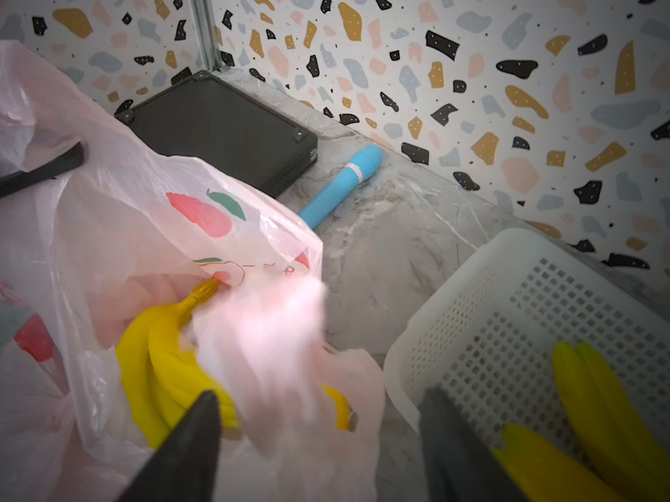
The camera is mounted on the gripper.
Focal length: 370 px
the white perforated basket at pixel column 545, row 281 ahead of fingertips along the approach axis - 0.292 metres.
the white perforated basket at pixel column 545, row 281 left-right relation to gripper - Right.
